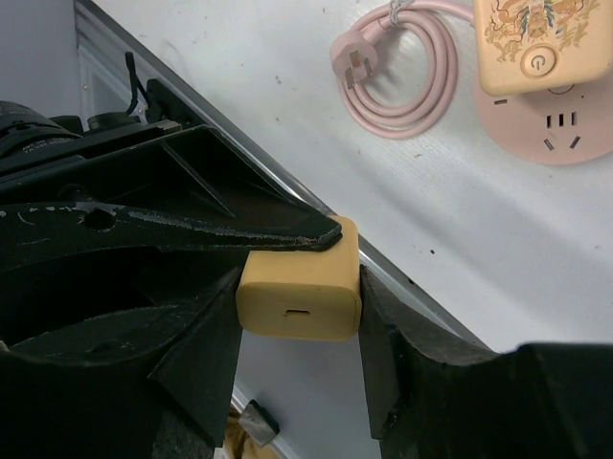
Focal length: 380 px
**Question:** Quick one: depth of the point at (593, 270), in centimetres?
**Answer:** about 27.3 centimetres

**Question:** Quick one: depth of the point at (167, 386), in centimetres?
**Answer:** about 7.0 centimetres

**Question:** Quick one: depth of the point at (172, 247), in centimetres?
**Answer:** about 13.2 centimetres

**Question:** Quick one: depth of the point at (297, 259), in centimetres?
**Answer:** about 13.1 centimetres

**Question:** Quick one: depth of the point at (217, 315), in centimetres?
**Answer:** about 10.4 centimetres

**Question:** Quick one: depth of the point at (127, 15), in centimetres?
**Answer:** about 49.8 centimetres

